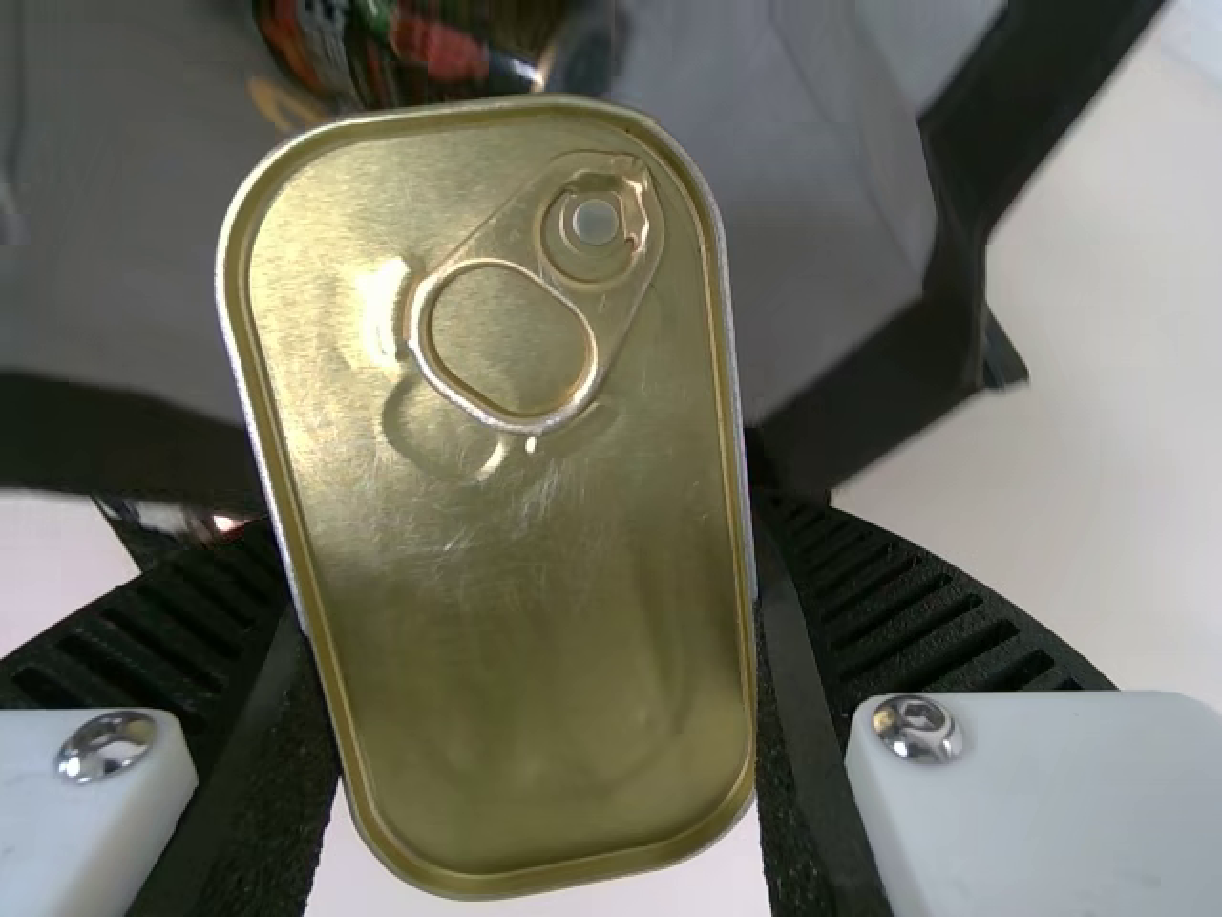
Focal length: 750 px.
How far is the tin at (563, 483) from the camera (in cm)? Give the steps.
Actual span ~ 5.4 cm
Edge pixels: (280, 535), (742, 451)
Span in pixels = sqrt((742 - 280)**2 + (535 - 451)**2) = 470 px
Depth = focal length * actual span / span in pixels = 750 * 5.4 / 470 = 8.6 cm
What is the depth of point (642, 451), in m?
0.087
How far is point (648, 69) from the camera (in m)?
0.286
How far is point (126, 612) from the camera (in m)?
0.083
